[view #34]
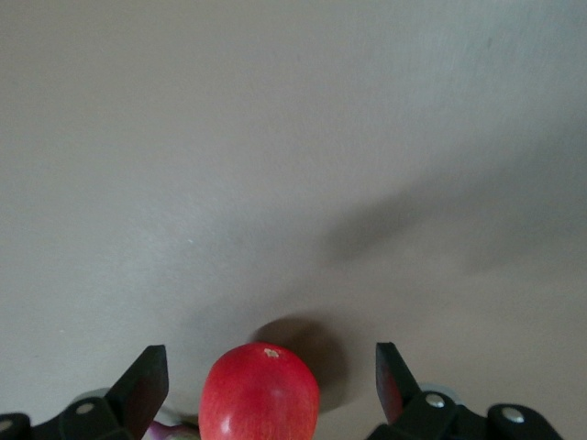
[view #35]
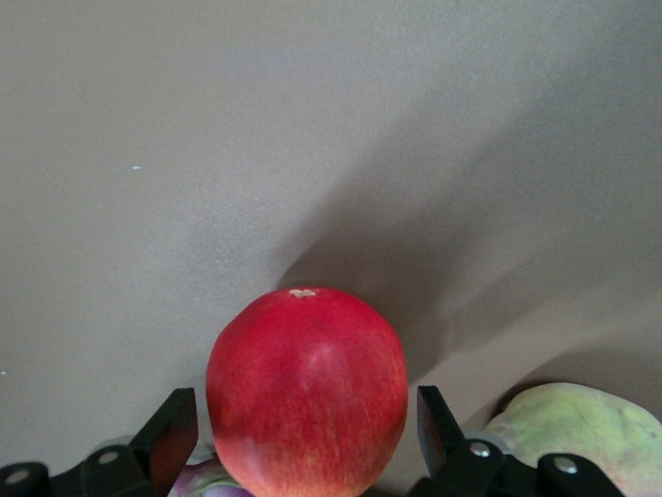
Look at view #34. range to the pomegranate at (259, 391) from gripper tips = 5.6 centimeters
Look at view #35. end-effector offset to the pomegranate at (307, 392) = right by 0.3 centimeters; up by 2.2 centimeters; back by 4.1 centimeters
